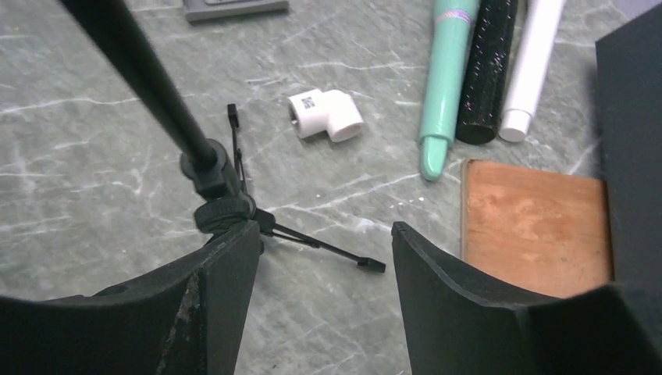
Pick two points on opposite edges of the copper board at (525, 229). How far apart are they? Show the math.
Physical size ≈ 13.9 cm
Edge pixels: (461, 218), (607, 243)
Apparent size = sqrt((607 - 461)^2 + (243 - 218)^2) = 148 px
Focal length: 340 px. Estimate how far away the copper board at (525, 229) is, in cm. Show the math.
Depth = focal length * physical size / apparent size = 340 * 13.9 / 148 = 31.9 cm
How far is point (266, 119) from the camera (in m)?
0.319
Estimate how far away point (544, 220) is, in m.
0.307
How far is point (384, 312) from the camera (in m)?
0.278
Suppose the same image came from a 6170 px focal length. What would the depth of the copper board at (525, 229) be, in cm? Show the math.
Depth = focal length * physical size / apparent size = 6170 * 13.9 / 148 = 579.5 cm
